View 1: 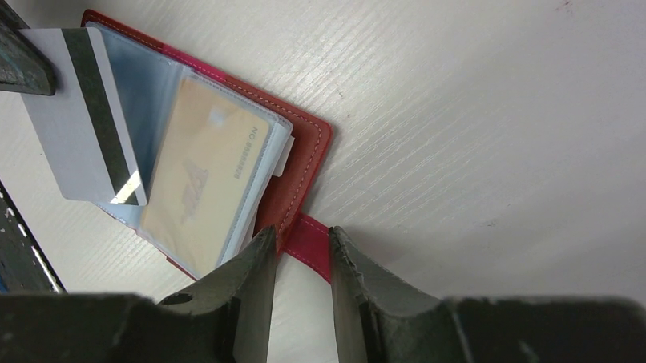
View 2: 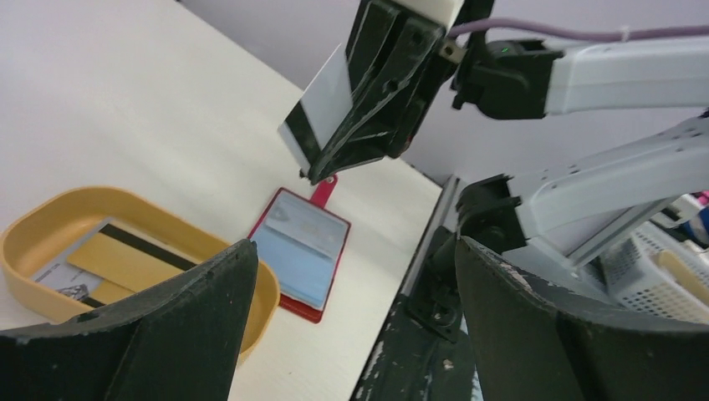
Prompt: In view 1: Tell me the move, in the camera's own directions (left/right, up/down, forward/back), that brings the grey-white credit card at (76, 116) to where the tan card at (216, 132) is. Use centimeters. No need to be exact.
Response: 7 to the right, then 1 down, then 1 back

